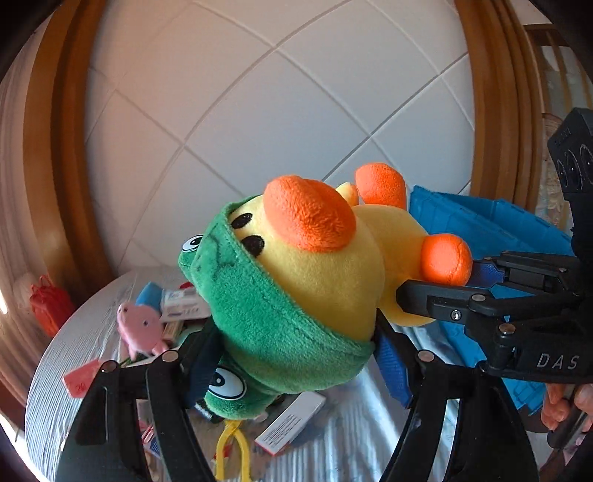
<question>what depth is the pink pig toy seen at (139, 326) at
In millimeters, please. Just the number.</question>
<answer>319</answer>
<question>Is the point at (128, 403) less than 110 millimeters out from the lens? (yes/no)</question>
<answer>Yes.</answer>
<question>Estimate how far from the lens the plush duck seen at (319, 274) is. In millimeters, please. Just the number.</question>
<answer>92</answer>
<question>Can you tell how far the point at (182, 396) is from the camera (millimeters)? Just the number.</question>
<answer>57</answer>
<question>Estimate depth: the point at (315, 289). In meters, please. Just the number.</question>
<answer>0.090</answer>
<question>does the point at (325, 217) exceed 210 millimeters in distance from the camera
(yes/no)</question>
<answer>No.</answer>
